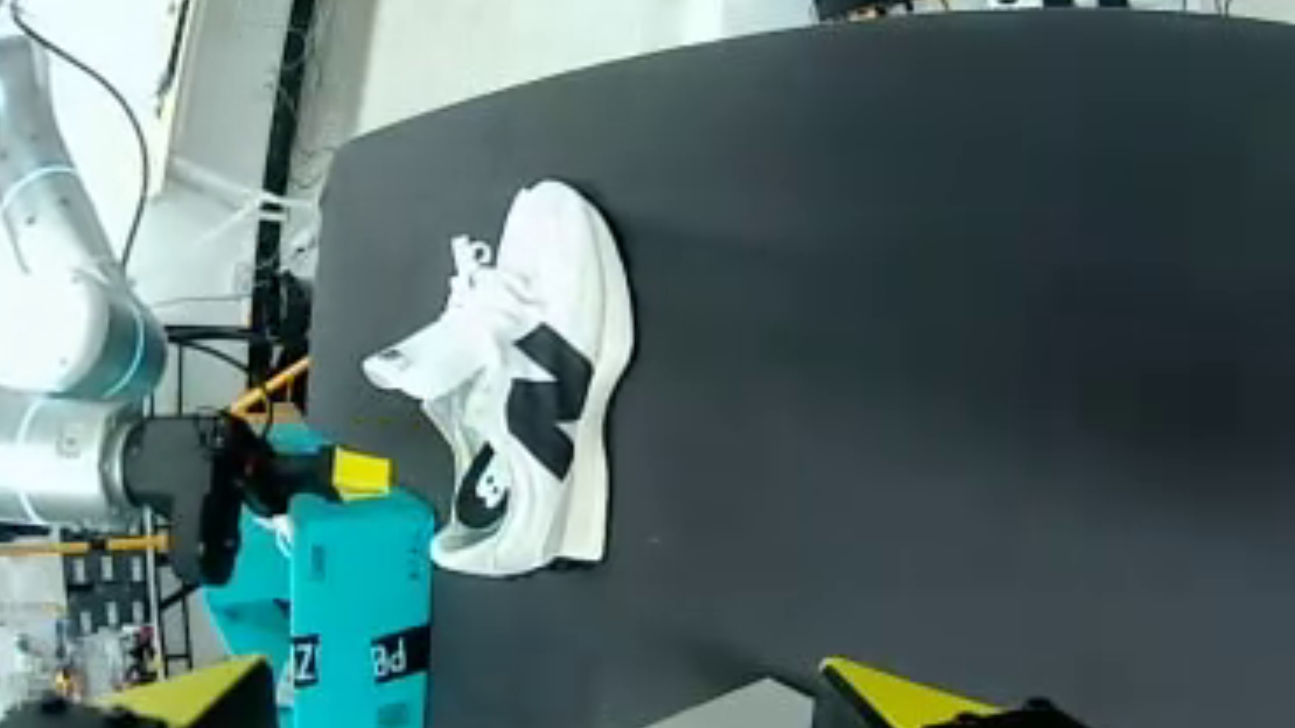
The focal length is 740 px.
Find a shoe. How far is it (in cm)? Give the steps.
Position in the image: (512, 376)
Edges: (421, 409), (632, 356)
Span in pixels = √((632 − 421)² + (409 − 356)²) = 218 px
Real span ≈ 14.8 cm
Depth = focal length × real span ÷ span in pixels = 740 × 14.8 ÷ 218 = 50.2 cm
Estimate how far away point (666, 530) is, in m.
0.495
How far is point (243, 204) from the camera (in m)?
3.258
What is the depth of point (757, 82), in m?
0.424
